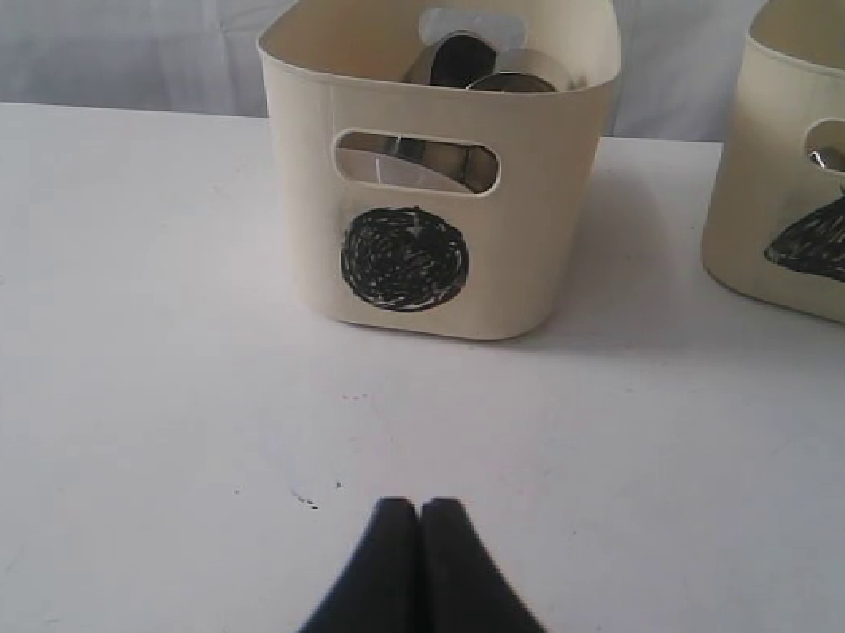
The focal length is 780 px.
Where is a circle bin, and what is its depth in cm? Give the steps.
Location: (538, 288)
Endpoints: (279, 170), (591, 170)
Size in the image = 591 - 279 = 312 px
Physical size ≈ 15.5 cm
Distance from the camera = focal length × physical size / size in the image = 780 × 15.5 / 312 = 38.8 cm
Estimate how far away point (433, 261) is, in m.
0.401
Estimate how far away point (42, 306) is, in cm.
45.0
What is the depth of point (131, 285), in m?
0.471
